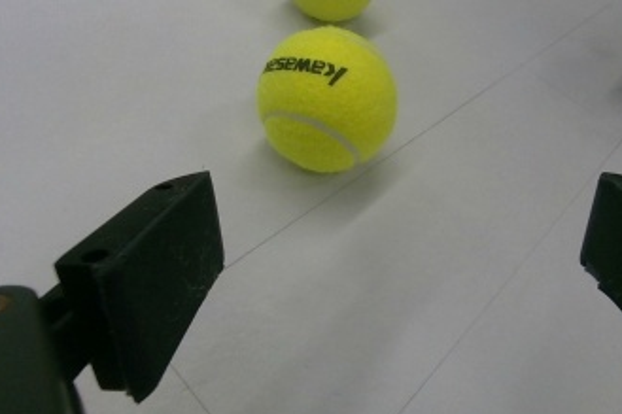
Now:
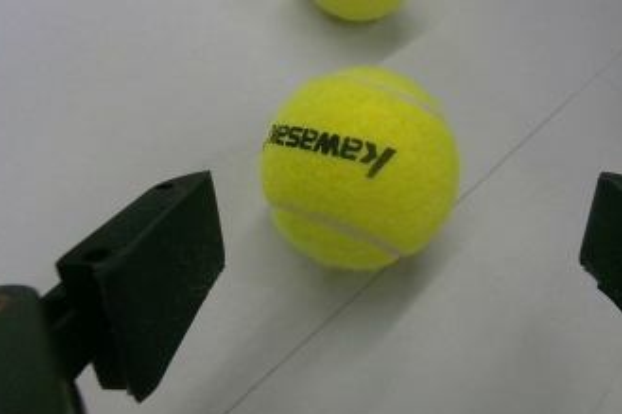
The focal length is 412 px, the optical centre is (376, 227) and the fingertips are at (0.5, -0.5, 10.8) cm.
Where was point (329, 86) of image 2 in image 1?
[304, 33]
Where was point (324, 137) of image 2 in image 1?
[300, 61]
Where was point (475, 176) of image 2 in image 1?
[421, 128]
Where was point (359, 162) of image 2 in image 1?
[323, 76]
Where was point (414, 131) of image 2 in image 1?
[360, 59]
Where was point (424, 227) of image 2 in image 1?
[369, 126]
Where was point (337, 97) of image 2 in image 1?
[309, 38]
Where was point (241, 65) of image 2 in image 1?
[240, 50]
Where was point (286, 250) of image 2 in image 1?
[274, 168]
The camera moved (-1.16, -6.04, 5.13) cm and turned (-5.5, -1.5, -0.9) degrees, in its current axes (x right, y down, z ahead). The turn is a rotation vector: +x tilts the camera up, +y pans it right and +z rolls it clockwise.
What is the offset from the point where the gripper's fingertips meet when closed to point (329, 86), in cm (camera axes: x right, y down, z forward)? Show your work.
Match in image 1: (304, 33)
Lens distortion: small
Corrected for the turn = (304, 33) rotated by (5.5, 1.5, 0.9) degrees = (315, -18)
Shift in y = -18 - 86 = -104 px
Pixels from centre = -18 - 227 = -245 px
Depth = (focal length · move down - pixels from centre · move ahead) / shift = (412 · (-6.04) - (-245) · 5.13) / (-104) = (-2488.48 - (-1256.85)) / (-104) = -1231.63 / (-104) = 11.8 cm
Right of the camera = (x - centre x) · depth / focal length = (329 - 376) · 11.8 / 412 = -1.3 cm
Down from the camera = (y - centre y) · depth / focal length = (86 - 227) · 11.8 / 412 = -4.0 cm
From the fingertips = (right, down, depth) - fingertips = (-1.3, -4.0, 11.8) - (0.5, -0.5, 10.8) = (-1.8, -3.5, 1.0) cm
Between the fingers? no
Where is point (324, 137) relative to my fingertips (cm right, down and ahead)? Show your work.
Match in image 1: (300, 61)
Lens distortion: small
Corrected for the turn = (300, 61) rotated by (5.5, 1.5, 0.9) degrees = (311, 13)
Shift in y = 13 - 137 = -124 px
Pixels from centre = 13 - 227 = -214 px
Depth = (focal length · move down - pixels from centre · move ahead) / shift = (412 · (-6.04) - (-214) · 5.13) / (-124) = (-2488.48 - (-1097.82)) / (-124) = -1390.66 / (-124) = 11.2 cm
Right of the camera = (x - centre x) · depth / focal length = (324 - 376) · 11.2 / 412 = -1.4 cm
Down from the camera = (y - centre y) · depth / focal length = (137 - 227) · 11.2 / 412 = -2.4 cm
From the fingertips = (right, down, depth) - fingertips = (-1.4, -2.4, 11.2) - (0.5, -0.5, 10.8) = (-1.9, -1.9, 0.4) cm
Between the fingers? maybe
